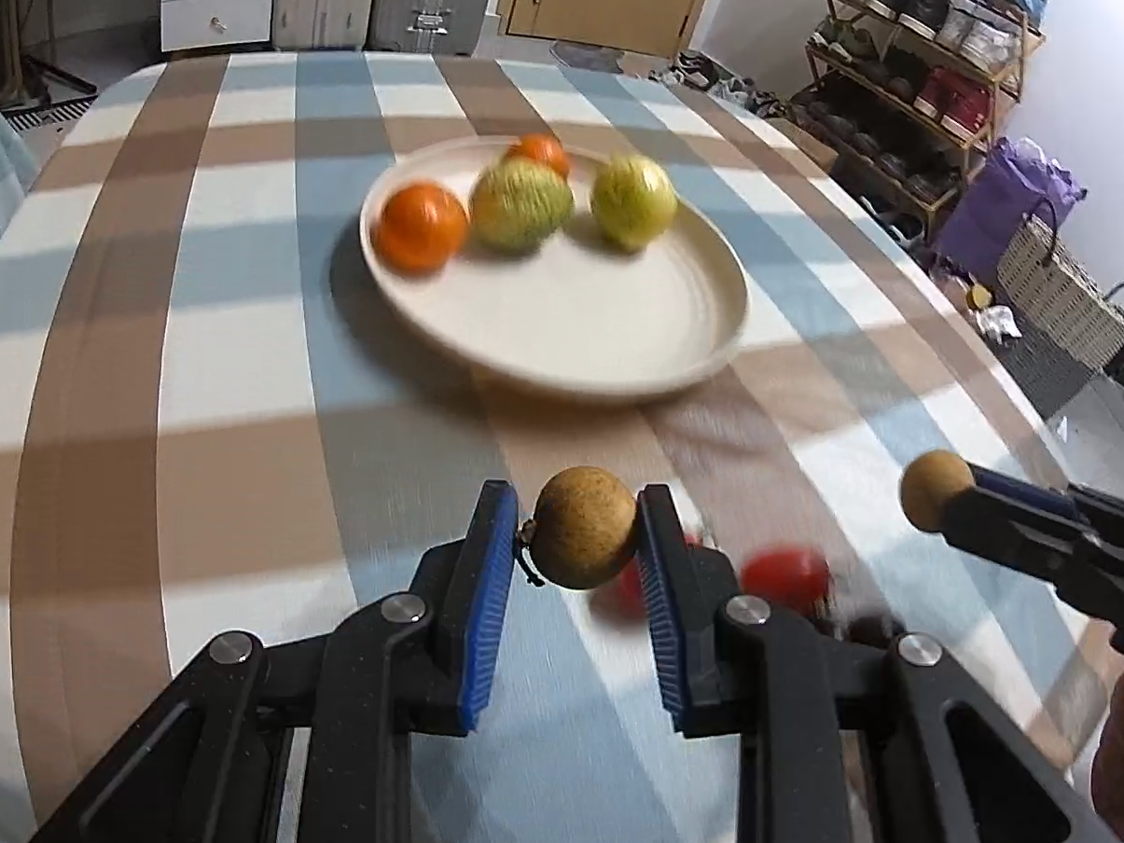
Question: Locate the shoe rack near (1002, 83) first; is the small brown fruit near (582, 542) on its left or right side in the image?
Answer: left

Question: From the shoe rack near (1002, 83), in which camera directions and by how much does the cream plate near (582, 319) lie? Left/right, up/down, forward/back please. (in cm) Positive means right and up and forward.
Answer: [-120.0, -73.6, -87.9]

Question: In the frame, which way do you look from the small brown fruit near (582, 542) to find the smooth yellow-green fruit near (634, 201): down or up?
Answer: up

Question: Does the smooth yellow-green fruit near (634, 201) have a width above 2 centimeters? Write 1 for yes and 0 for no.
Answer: 1

